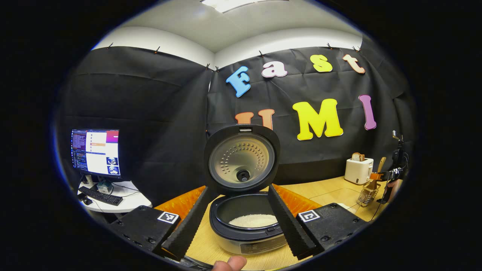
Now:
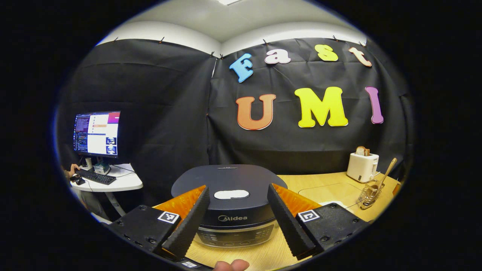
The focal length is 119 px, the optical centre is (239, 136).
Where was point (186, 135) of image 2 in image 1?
[186, 152]
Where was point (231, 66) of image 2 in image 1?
[228, 80]
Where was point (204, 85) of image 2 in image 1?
[201, 100]
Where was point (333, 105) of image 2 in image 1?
[329, 117]
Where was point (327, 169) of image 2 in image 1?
[326, 176]
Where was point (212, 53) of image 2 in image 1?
[208, 65]
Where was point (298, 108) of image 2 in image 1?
[296, 122]
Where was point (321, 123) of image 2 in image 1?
[319, 135]
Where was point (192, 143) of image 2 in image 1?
[193, 159]
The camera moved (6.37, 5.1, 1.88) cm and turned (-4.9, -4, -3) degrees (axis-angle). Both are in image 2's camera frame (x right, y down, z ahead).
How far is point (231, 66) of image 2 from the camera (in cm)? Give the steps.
Same point in image 1: (228, 80)
Lens distortion: too large to triangulate
Estimated depth ~ 90.9 cm
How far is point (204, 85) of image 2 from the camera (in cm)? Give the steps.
Same point in image 1: (201, 100)
Lens distortion: too large to triangulate
Estimated depth ~ 94.8 cm
